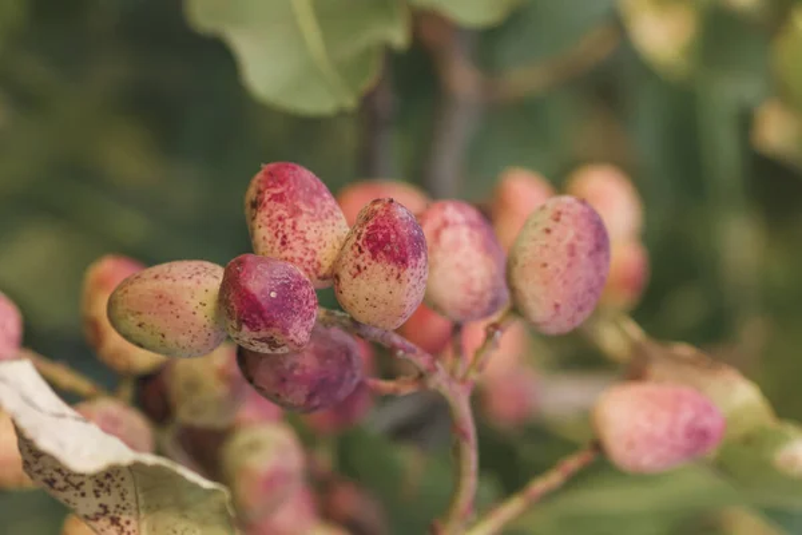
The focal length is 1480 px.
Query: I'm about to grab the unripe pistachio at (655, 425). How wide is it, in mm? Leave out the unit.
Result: 14
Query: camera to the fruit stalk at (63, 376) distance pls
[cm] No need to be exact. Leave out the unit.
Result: 23
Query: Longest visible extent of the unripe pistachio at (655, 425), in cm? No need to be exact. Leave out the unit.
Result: 2
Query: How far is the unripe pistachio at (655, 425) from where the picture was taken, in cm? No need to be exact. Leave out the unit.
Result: 23
